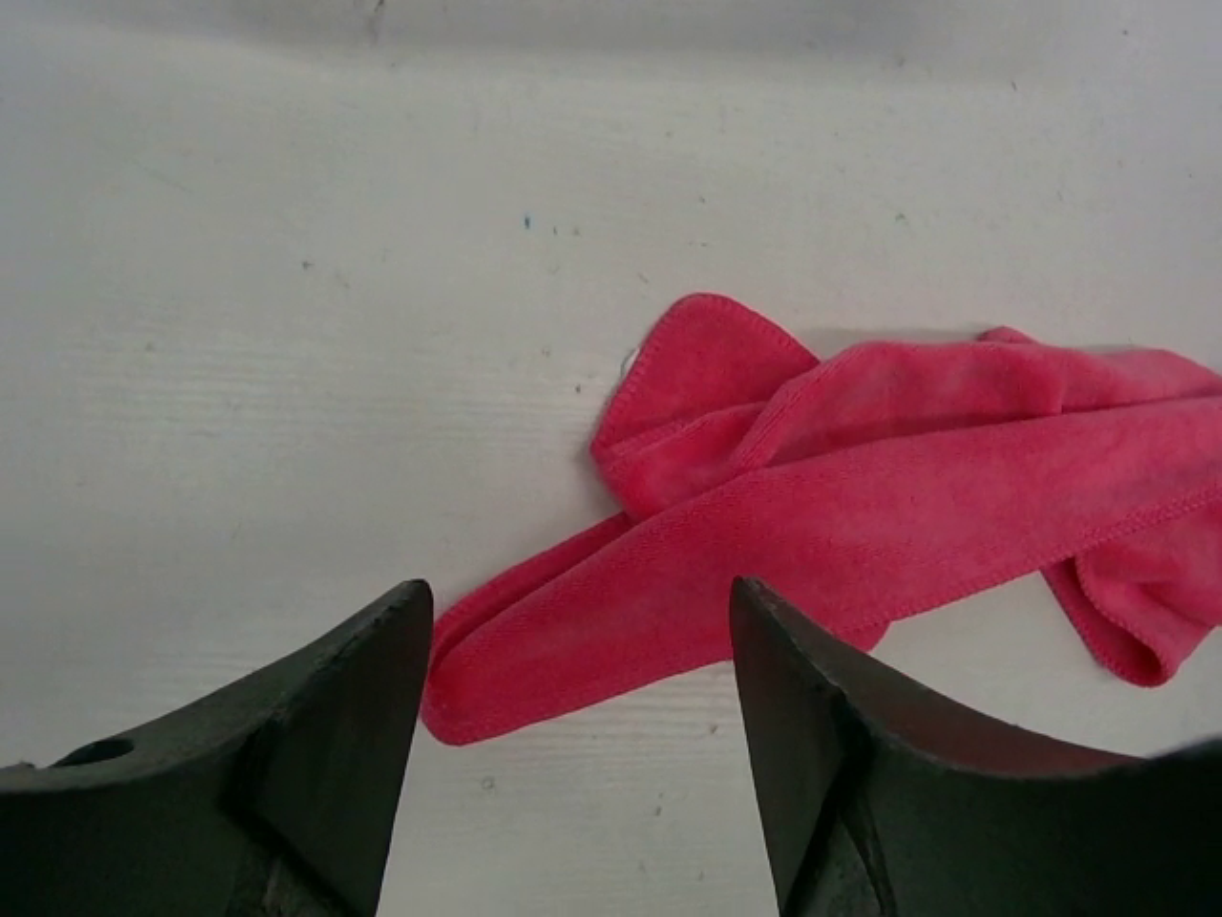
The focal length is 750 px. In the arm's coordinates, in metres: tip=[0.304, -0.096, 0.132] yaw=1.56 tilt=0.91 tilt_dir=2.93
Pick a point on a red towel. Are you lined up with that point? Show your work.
Red towel: pixel (888, 478)
Spot straight below the gripper: (513, 546)
Error right in the image ≈ 0.124 m
Error up in the image ≈ 0.024 m
Image right, in the arm's axes = (cos(yaw), sin(yaw)) = (cos(1.56), sin(1.56)) = (0.011, 1.000)
Image up, in the arm's axes = (-sin(yaw), cos(yaw)) = (-1.000, 0.011)
Move = error right * image right + error up * image up = 0.124 * (0.011, 1.000) + 0.024 * (-1.000, 0.011) = (-0.023, 0.124) m
Target = tip + move = (0.304, -0.096) + (-0.023, 0.124) = (0.281, 0.028) m
Length of the move = sqrt((-0.023)^2 + 0.124^2) = 0.126 m
Lined up (within 0.02 m)? 0.126 >= 0.02, so no
